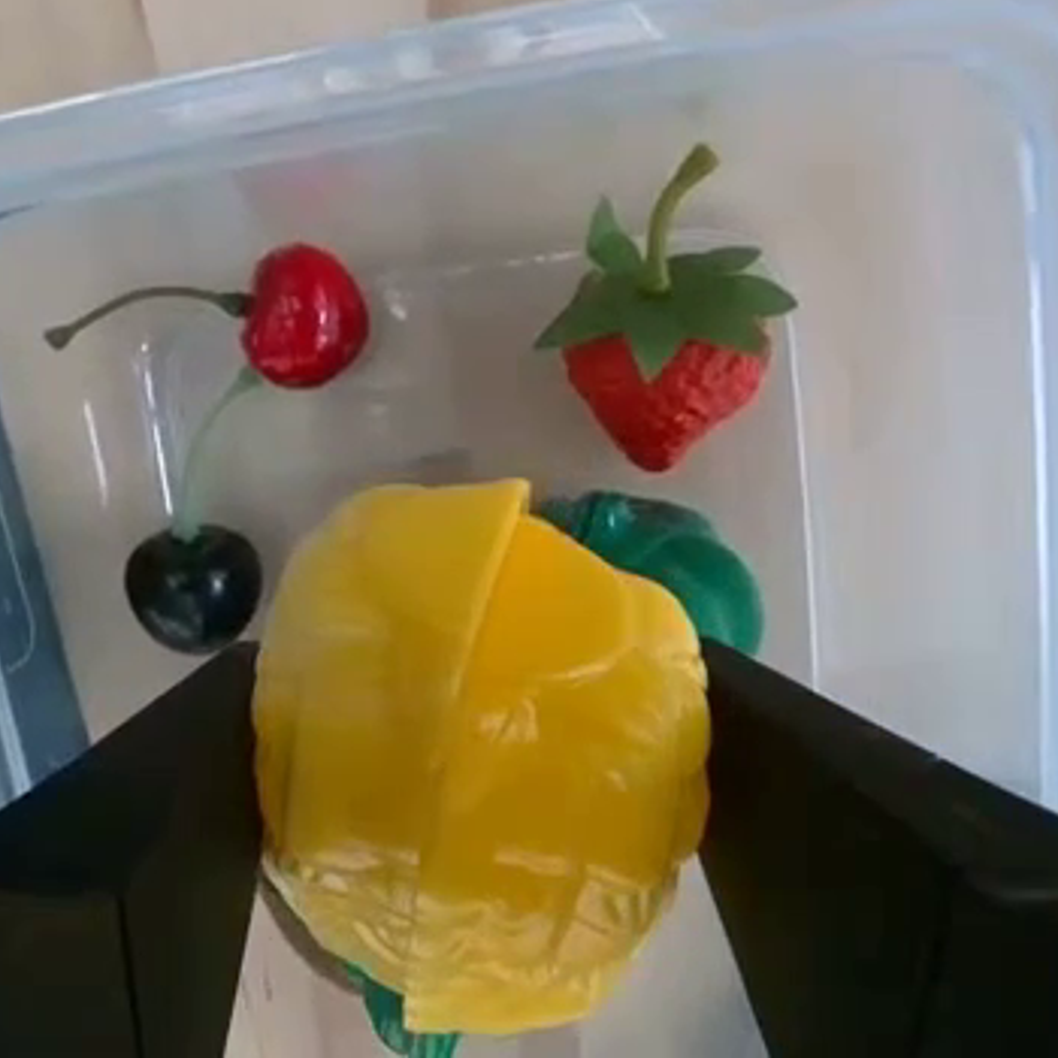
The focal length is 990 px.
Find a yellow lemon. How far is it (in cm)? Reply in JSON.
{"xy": [482, 678], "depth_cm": 8.1}
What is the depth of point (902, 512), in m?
0.183
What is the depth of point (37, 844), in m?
0.064
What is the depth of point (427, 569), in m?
0.088
